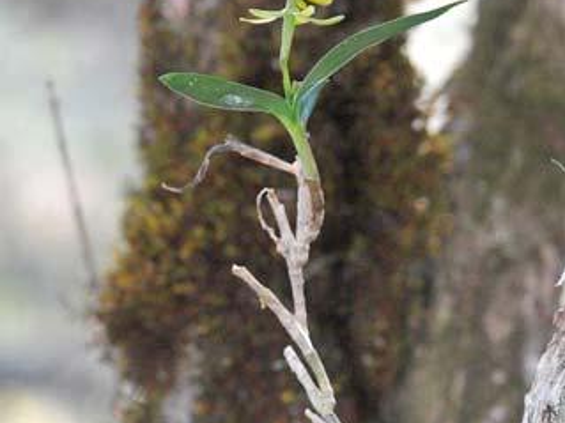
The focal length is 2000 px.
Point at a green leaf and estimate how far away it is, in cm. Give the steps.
Pixel: (360, 46)
Opposite edges: (298, 89), (463, 0)
Apparent span = sqrt((463 - 298)^2 + (89 - 0)^2) = 187 px
Actual span: about 3.7 cm
Distance from the camera = focal length * actual span / apparent span = 2000 * 3.7 / 187 = 39.6 cm
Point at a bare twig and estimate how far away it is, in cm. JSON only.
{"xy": [319, 381], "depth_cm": 41.2}
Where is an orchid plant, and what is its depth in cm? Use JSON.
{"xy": [298, 257], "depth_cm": 40.6}
